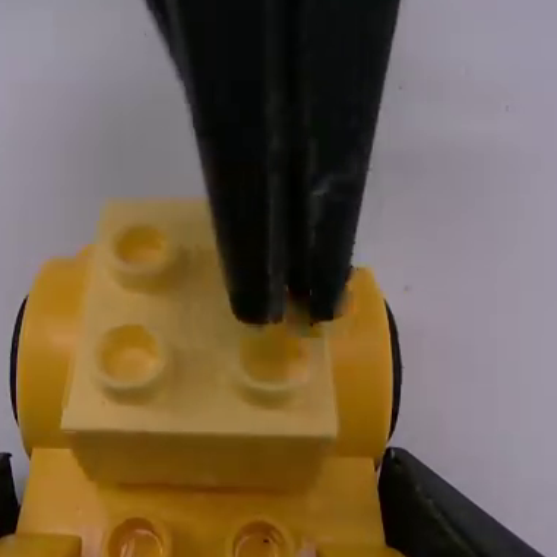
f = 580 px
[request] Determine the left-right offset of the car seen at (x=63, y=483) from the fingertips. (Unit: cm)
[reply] Left by 2.0cm.
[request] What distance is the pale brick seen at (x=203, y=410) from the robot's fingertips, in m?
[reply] ~0.031m.
